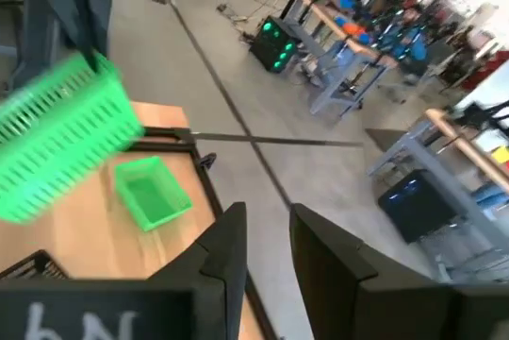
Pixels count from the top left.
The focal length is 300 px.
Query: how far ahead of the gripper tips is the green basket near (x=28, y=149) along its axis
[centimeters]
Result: 18.9 cm
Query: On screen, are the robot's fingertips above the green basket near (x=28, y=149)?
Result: No
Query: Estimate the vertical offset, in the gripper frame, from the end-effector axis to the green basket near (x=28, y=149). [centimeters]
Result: 3.1 cm down
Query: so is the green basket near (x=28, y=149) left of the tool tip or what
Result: Yes
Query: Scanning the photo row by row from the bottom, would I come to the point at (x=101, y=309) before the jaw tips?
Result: Yes
